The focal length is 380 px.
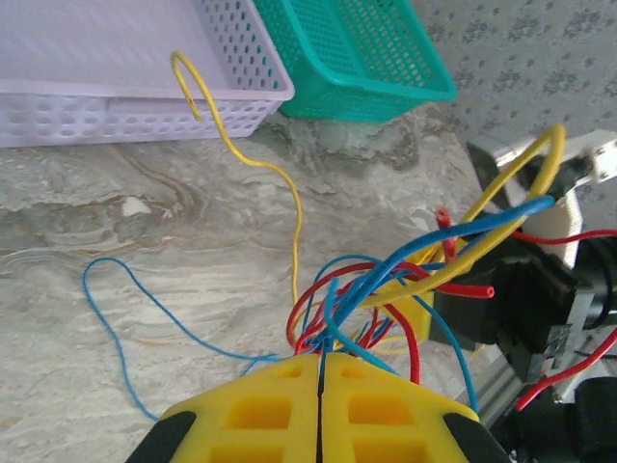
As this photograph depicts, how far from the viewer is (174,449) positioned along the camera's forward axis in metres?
0.054

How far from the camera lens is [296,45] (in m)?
0.380

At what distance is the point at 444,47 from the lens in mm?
752

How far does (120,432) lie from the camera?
246 mm

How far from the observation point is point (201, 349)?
296 millimetres

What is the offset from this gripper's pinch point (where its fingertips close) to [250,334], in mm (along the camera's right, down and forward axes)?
(-55, 52, 230)

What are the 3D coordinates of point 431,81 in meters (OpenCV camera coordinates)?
(0.165, -0.211, 0.526)

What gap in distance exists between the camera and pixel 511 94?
0.680 meters

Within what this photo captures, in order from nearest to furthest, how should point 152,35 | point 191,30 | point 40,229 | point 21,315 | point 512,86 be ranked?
point 21,315 < point 40,229 < point 152,35 < point 191,30 < point 512,86

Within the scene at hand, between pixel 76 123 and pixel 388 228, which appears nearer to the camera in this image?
pixel 76 123

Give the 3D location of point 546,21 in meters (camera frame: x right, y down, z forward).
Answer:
(0.386, -0.349, 0.620)

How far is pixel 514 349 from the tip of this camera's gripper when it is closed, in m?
0.173

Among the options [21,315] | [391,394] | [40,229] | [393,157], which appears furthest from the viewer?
[393,157]

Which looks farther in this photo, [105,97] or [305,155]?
[305,155]

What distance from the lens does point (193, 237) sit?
331 mm

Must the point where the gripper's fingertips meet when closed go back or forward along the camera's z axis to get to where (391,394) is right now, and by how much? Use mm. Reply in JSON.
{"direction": "back", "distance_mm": 23}

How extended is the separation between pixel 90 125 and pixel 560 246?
0.329 m

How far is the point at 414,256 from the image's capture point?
0.793 ft

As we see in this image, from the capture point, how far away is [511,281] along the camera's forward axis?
21.5 centimetres

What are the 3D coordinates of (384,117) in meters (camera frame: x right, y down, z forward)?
(0.101, -0.164, 0.538)

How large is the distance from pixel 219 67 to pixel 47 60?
0.543 ft

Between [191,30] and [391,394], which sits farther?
[191,30]

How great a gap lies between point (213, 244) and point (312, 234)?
112 millimetres

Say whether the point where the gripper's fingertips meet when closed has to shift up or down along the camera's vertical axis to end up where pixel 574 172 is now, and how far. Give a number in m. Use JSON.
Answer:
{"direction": "up", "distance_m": 0.064}

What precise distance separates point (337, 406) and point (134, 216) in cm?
29.1

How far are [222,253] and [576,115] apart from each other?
2.036 feet

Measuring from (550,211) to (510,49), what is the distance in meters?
0.604
